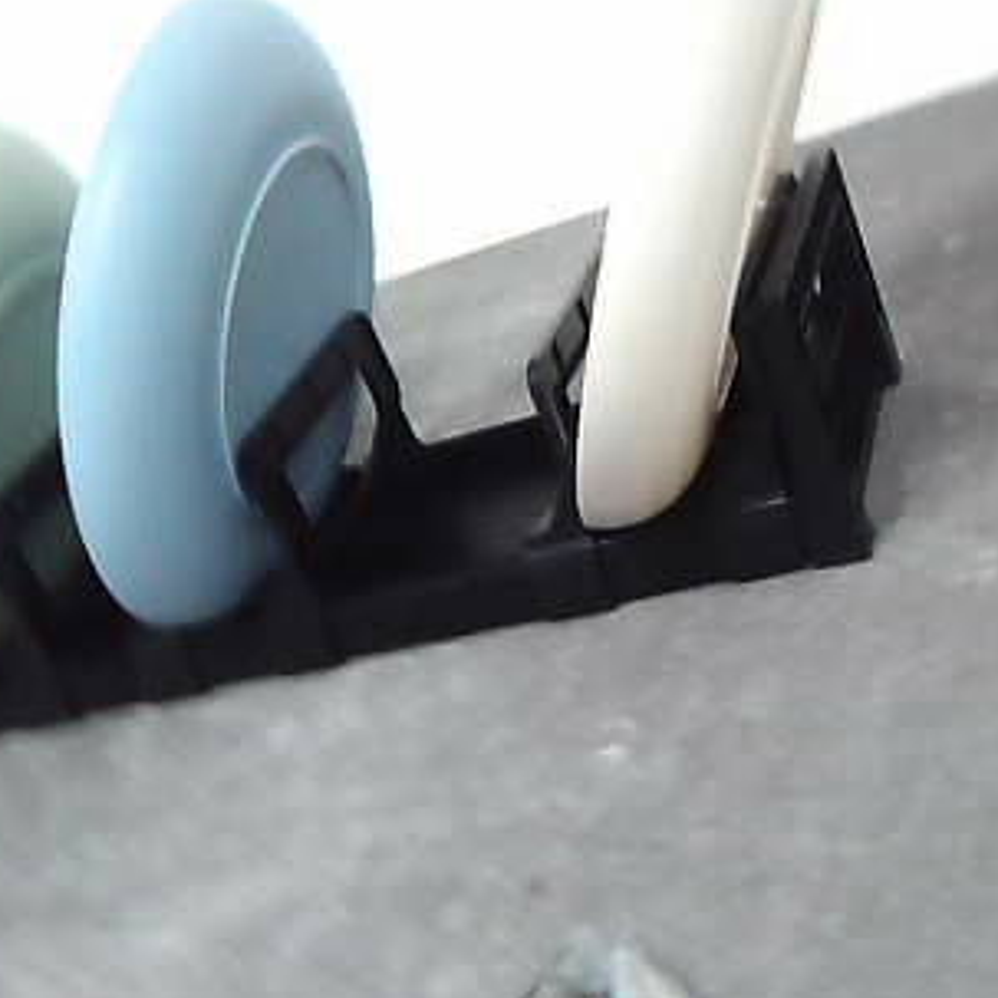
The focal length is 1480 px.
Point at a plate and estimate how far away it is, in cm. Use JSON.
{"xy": [222, 238], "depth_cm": 40.3}
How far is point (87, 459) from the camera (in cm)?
39.4
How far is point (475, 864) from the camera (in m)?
0.38
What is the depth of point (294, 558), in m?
0.47
